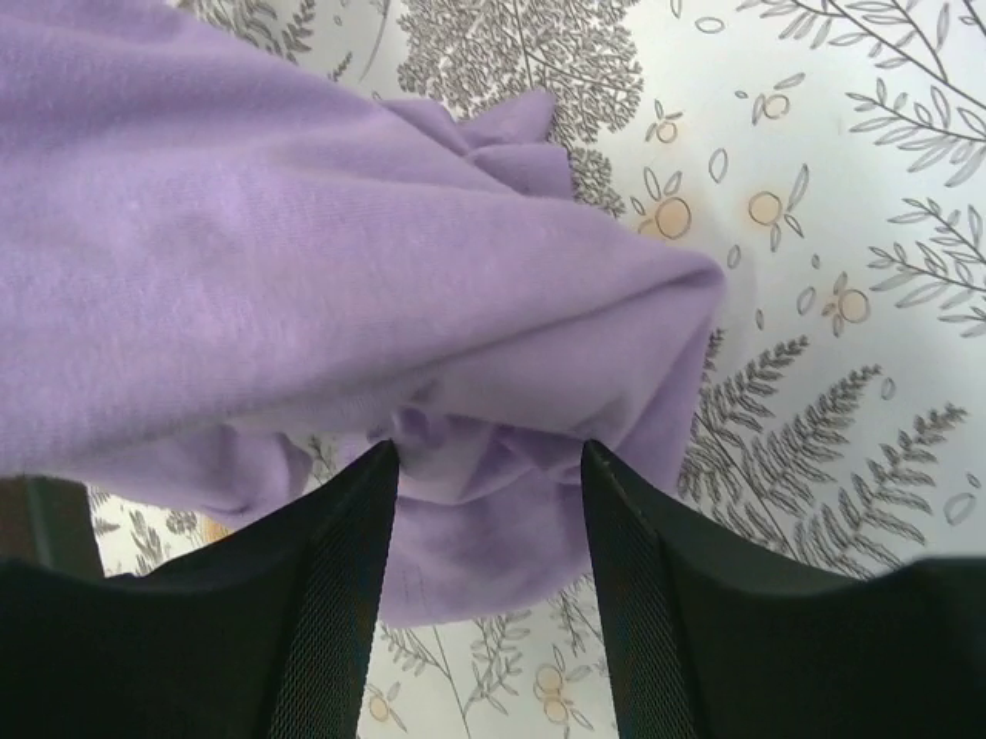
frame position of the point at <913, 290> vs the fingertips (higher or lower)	Higher.
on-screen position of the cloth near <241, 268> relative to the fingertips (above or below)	Above.
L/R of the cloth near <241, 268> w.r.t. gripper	Left.
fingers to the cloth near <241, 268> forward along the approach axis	1.1 cm.
